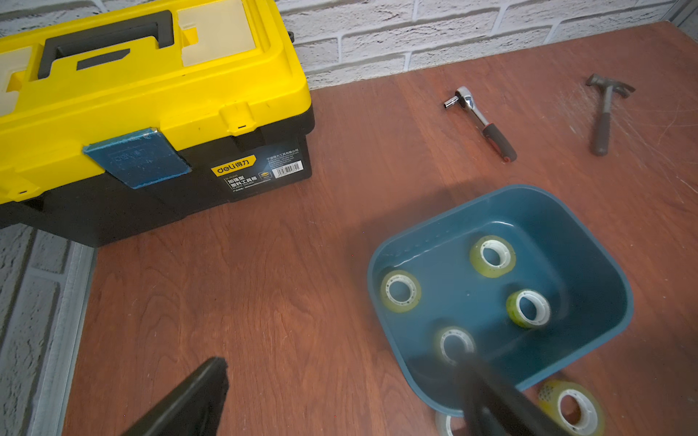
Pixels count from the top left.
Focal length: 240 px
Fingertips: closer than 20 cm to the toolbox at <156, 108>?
no
